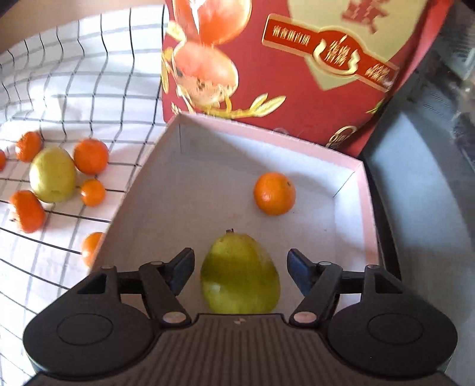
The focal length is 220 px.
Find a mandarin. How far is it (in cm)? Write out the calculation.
Pixel: (275, 194)
Edge pixels: (274, 172), (274, 216)
Apparent size = 216 - 172 = 44 px
Real size ≈ 4.3 cm
Distance = focal length * real size / apparent size = 220 * 4.3 / 44 = 21.5 cm
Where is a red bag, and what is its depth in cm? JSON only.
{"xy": [297, 65], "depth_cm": 15.2}
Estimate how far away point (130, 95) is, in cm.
25.4
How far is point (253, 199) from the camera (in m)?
0.23
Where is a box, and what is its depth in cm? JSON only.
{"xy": [368, 208], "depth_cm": 17.3}
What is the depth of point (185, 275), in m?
0.11
